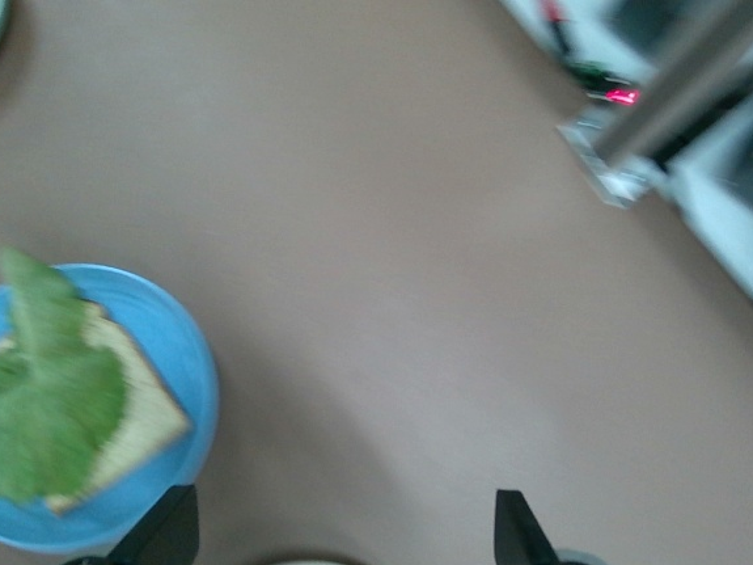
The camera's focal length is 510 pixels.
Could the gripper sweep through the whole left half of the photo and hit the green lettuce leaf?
yes
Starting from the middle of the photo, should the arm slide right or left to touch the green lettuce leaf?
left
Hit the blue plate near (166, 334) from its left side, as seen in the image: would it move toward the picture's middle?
yes
